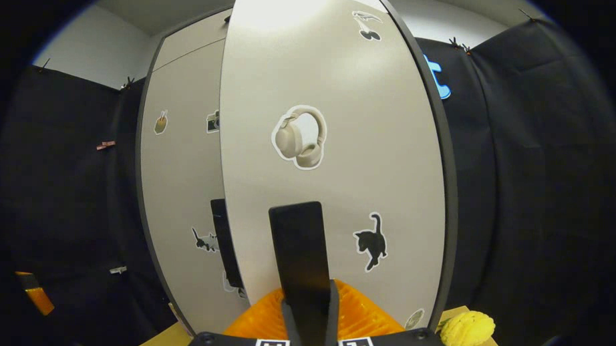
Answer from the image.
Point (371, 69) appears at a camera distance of 0.166 meters.
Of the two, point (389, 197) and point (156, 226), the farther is point (156, 226).
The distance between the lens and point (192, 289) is 0.253 meters.
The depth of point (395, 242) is 0.157 meters.
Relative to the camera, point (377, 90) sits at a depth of 0.165 meters.
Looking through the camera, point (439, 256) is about 0.173 meters away.
